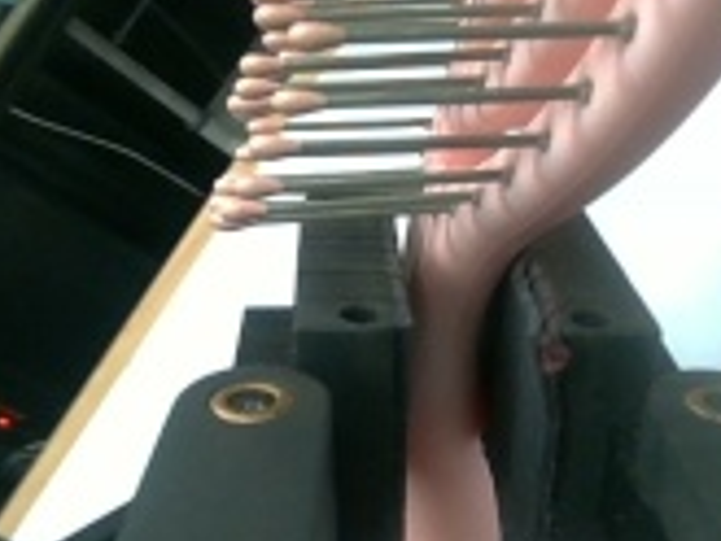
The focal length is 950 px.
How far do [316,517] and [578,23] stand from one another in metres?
0.045

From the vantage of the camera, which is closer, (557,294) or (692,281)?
(557,294)

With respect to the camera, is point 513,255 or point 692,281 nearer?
point 513,255

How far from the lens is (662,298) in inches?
7.74

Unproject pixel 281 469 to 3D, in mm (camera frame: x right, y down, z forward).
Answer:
(-6, 15, 70)

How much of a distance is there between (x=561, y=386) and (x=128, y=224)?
5.426ft

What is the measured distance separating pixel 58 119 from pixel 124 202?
17.4 centimetres

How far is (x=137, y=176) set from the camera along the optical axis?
1674 mm

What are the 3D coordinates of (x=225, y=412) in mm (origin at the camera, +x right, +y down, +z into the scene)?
(-11, 12, 79)

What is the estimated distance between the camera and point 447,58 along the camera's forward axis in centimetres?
9.4

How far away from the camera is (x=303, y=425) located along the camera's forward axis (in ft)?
0.247

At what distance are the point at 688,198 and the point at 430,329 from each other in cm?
12.4

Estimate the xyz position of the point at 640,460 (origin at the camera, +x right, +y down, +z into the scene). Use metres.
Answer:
(0.023, 0.016, 0.078)

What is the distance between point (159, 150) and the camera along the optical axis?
5.499ft

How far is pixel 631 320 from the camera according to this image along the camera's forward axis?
8.4cm

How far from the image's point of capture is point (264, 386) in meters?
0.080

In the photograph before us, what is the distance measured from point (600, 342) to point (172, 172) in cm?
165.2

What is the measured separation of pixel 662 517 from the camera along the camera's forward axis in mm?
71

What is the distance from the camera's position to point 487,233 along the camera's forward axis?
96 millimetres

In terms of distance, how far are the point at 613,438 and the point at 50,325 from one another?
71.20 inches

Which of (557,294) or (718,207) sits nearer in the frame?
(557,294)
